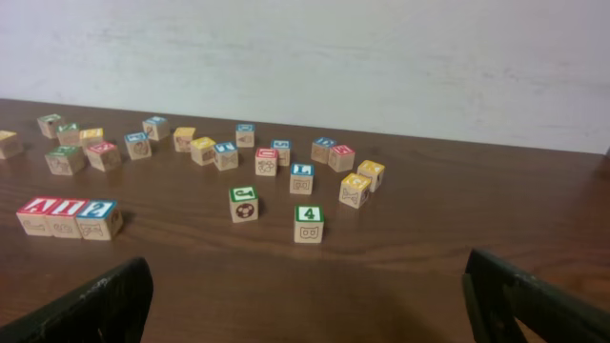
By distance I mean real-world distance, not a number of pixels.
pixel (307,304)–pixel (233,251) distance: 9.7 centimetres
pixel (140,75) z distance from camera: 60.0 centimetres
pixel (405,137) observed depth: 60.9 centimetres
